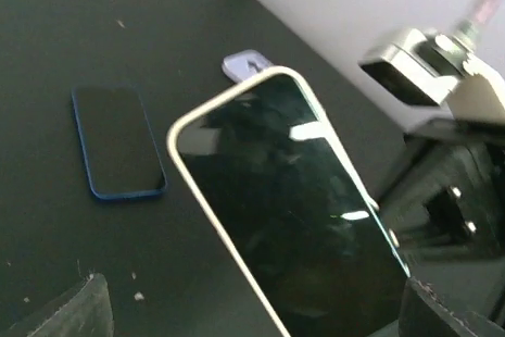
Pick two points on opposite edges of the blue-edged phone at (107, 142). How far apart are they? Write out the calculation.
Actual size ≈ 7.0 cm
Edges: (82, 148), (151, 134)
Size in the image = √((151 - 82)² + (148 - 134)²) = 70 px
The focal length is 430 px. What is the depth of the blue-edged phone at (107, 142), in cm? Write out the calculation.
Depth = focal length × actual size / size in the image = 430 × 7.0 / 70 = 43.0 cm
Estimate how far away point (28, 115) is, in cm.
41.0
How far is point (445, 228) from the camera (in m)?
0.240
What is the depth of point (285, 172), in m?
0.212
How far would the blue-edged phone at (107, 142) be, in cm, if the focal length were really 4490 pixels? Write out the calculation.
Depth = focal length × actual size / size in the image = 4490 × 7.0 / 70 = 449.0 cm
